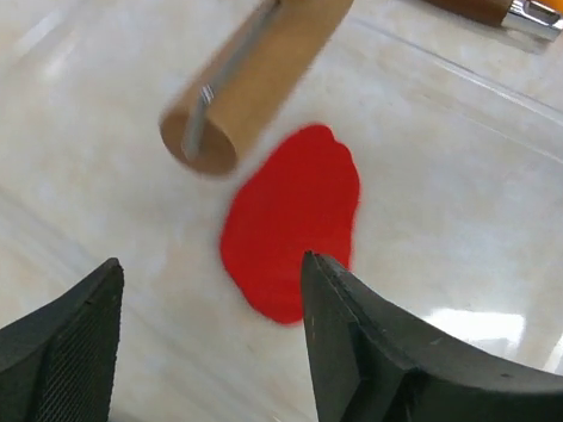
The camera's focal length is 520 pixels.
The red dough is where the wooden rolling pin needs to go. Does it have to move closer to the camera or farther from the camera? farther
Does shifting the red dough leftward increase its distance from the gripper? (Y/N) N
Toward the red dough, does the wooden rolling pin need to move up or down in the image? down
